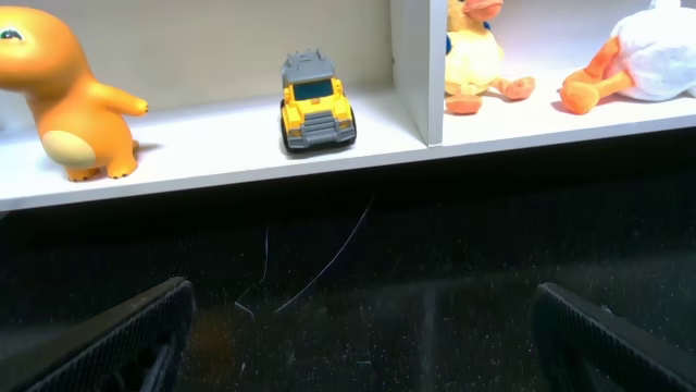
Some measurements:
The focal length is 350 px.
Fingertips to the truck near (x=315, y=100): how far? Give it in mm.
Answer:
225
